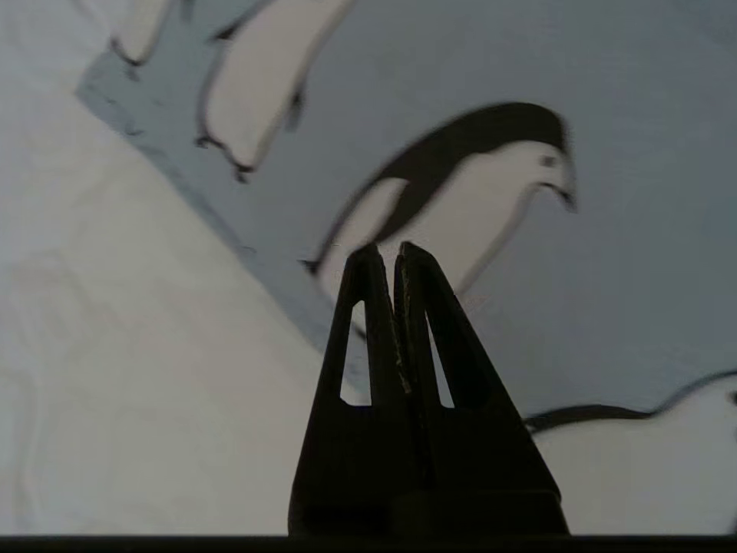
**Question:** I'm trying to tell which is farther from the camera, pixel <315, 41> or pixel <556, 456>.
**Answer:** Pixel <315, 41>.

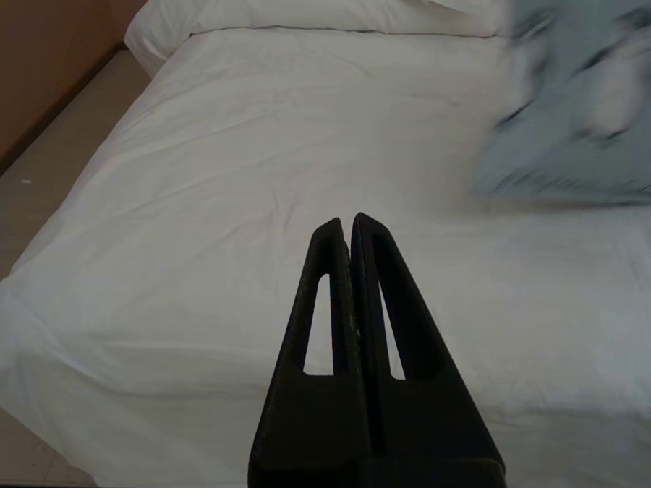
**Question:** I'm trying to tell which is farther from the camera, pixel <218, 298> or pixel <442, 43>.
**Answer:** Pixel <442, 43>.

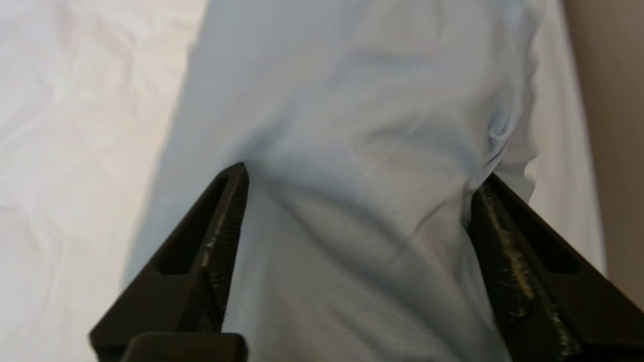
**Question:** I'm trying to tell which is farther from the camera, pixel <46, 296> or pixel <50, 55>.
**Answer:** Pixel <50, 55>.

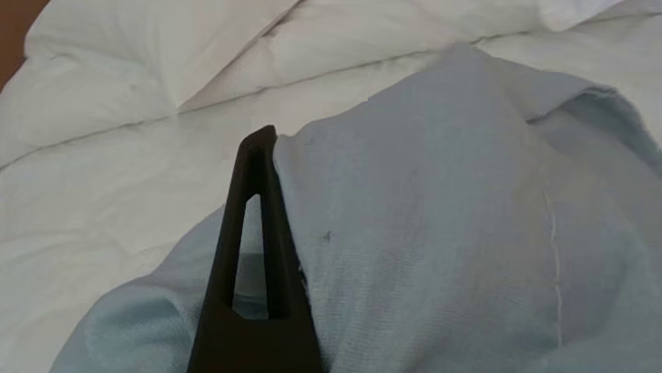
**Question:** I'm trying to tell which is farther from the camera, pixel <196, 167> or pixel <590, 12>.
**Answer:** Pixel <196, 167>.

